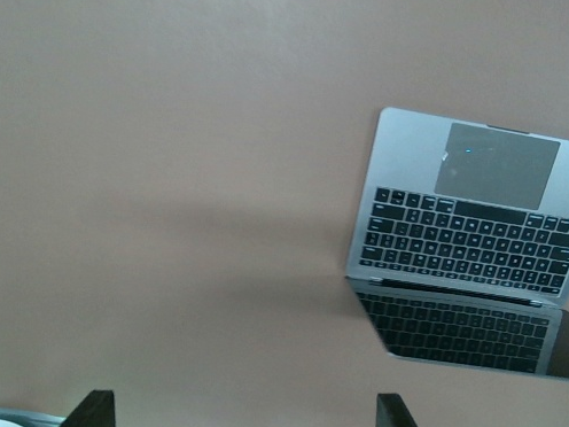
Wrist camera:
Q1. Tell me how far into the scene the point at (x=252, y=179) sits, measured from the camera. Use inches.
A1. ~21 in

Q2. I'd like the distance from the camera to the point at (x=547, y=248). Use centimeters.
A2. ~56 cm

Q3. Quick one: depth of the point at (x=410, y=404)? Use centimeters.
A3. ~62 cm

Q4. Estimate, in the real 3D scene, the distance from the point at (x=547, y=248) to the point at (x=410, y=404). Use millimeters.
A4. ~279 mm

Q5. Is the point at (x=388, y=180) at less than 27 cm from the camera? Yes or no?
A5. no

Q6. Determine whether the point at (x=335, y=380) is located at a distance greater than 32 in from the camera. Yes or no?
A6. no

